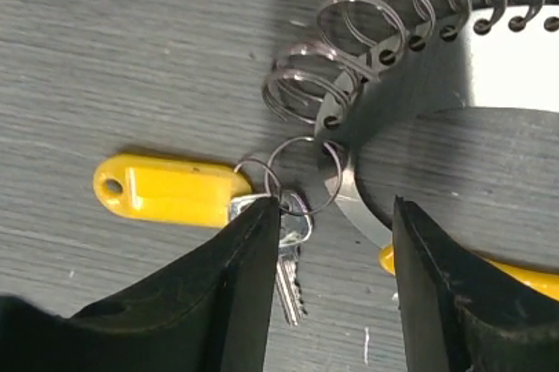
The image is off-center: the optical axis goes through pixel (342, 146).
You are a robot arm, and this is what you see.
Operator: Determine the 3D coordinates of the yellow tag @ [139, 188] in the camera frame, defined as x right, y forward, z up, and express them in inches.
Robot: (-2.4, 6.3, -0.5)
